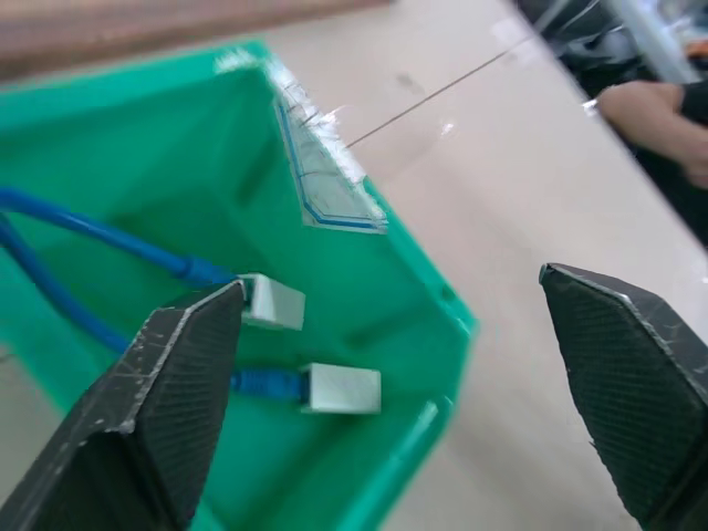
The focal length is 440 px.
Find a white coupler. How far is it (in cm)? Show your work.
Location: (274, 301)
Opposite edges: (268, 326), (272, 280)
Size in the image = sqrt((272 - 268)^2 + (326 - 280)^2) = 46 px
Physical size ≈ 2.0 cm
Depth = focal length * physical size / size in the image = 440 * 2.0 / 46 = 19.1 cm
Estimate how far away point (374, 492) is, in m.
0.152
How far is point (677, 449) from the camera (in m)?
0.060
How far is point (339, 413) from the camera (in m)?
0.201
